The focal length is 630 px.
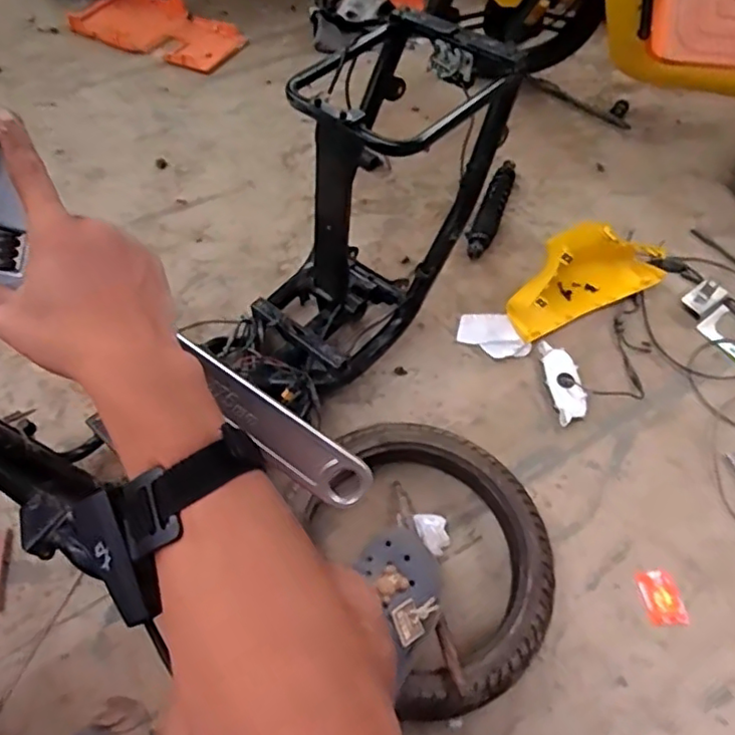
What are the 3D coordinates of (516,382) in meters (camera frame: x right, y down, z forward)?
(0.244, 0.023, 1.037)

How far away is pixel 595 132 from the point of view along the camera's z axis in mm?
1433

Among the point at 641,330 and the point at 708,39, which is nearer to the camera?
the point at 641,330

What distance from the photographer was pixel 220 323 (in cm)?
100.0

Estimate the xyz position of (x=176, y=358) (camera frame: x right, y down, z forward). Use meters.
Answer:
(-0.102, -0.005, 0.328)

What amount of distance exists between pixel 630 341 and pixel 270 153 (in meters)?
0.82

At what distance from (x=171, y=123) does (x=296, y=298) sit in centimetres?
54.9

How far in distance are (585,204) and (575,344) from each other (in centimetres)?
40.1

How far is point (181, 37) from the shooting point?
1.43 metres

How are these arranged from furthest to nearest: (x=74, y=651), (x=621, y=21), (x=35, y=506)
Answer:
(x=621, y=21) → (x=74, y=651) → (x=35, y=506)

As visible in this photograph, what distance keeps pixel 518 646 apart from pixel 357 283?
555mm

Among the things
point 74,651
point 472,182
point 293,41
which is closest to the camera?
point 74,651

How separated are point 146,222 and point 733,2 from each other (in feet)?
4.09

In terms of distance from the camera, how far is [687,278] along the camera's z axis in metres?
1.19

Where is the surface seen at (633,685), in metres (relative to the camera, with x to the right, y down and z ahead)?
(0.329, 0.394, 0.805)

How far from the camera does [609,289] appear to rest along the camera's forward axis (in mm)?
1152

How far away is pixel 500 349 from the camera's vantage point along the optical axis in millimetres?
1068

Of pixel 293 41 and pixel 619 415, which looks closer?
pixel 619 415

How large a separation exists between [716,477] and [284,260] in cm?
78.9

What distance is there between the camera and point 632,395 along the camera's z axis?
1.04 m

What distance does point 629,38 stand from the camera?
1180mm

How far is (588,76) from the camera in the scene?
5.245ft

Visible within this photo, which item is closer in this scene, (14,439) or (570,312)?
(14,439)
